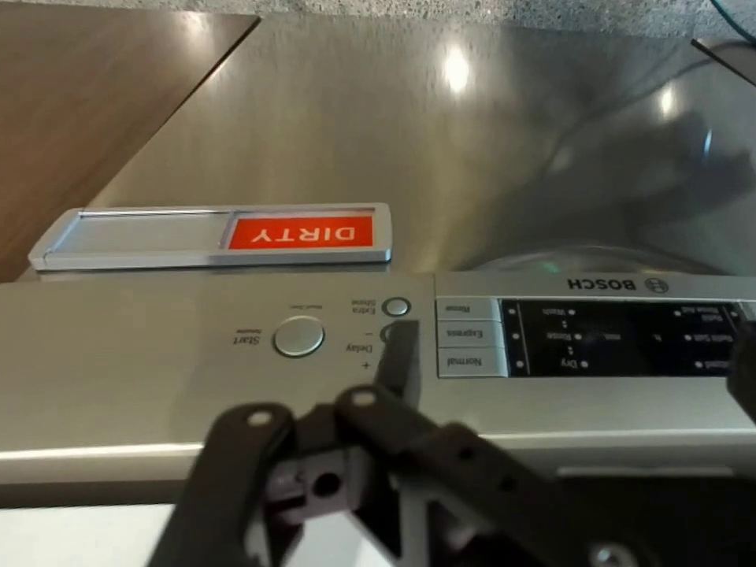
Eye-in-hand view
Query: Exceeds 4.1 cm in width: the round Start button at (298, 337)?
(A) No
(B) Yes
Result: A
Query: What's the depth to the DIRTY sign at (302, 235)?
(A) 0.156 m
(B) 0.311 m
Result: B
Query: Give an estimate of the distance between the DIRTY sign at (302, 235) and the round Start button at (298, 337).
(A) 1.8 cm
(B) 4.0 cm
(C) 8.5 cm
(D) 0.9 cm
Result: C
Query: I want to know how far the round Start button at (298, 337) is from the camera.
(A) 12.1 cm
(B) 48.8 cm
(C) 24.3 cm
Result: C
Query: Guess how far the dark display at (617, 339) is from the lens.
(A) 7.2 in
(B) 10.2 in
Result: B
